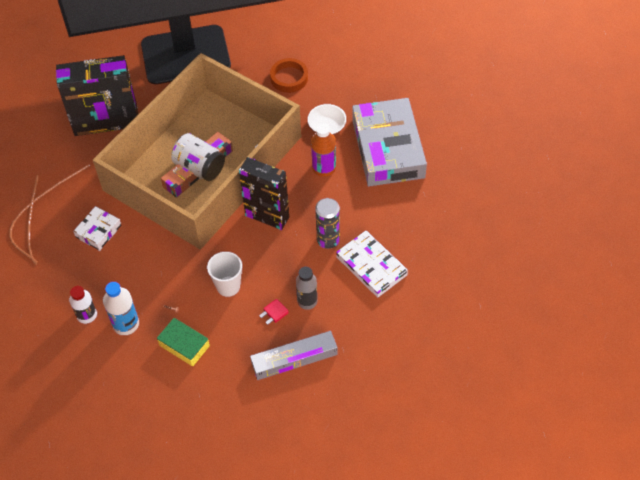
To grasp the bottle at (x=120, y=309), the gripper must open about 0.06 m.
A ruler laid along the jar would read about 0.12 m.
The span of the jar from edge to edge is 0.07 m.
The true width of the cup is 0.07 m.
The range from the camera to the cup is 2.36 m.
The span of the cup along its longest direction is 0.10 m.
